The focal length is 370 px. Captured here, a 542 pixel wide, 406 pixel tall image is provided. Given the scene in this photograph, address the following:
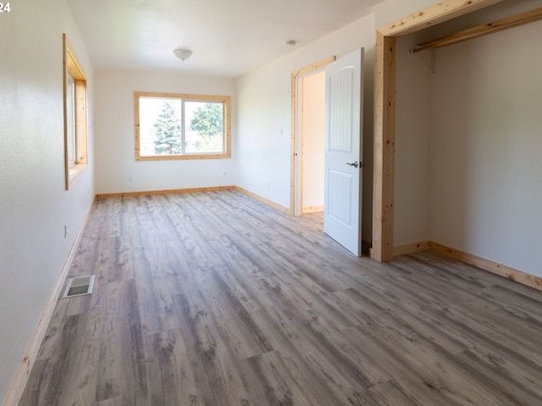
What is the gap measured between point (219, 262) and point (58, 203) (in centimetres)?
154

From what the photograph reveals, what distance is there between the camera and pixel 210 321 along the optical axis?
99.4 inches

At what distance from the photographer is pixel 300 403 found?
1728mm

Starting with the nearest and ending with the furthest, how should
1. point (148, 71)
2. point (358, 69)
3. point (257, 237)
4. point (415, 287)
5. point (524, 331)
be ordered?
point (524, 331) < point (415, 287) < point (358, 69) < point (257, 237) < point (148, 71)

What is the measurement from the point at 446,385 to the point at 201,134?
24.6 feet

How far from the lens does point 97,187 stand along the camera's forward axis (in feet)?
24.7

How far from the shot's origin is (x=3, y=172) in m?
1.67

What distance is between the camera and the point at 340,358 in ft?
6.85

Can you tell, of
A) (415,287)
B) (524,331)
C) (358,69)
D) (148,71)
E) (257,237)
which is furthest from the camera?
(148,71)

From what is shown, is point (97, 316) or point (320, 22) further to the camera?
point (320, 22)

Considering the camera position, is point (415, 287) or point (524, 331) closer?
point (524, 331)

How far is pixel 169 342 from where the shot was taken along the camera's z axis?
7.40ft

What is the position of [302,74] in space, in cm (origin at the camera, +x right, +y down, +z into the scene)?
(49, -196, 562)

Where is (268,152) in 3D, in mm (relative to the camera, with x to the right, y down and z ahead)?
(-46, -965, 6957)

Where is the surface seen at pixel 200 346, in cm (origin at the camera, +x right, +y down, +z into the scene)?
(-42, 86, 222)

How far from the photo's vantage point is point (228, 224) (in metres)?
5.36

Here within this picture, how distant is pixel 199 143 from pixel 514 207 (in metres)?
6.61

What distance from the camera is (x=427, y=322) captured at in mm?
2499

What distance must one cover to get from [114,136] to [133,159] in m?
0.59

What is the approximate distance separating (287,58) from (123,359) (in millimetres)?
5227

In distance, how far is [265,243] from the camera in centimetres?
443

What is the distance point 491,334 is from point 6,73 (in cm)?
310

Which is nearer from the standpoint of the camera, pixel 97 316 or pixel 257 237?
pixel 97 316
